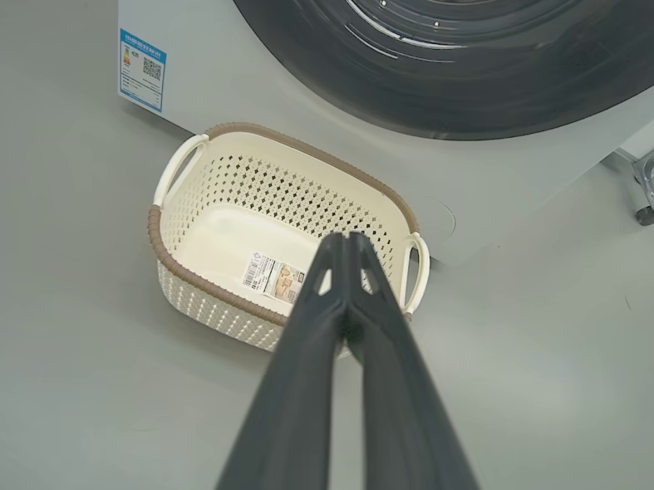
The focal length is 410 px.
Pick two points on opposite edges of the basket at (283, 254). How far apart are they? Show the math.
Actual size ≈ 24.6 cm
Endpoints: (244, 342), (328, 156)
Size in pixels = √((328 - 244)² + (342 - 156)²) = 204 px
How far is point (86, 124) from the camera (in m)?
0.585
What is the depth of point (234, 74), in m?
0.519
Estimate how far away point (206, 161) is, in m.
0.495
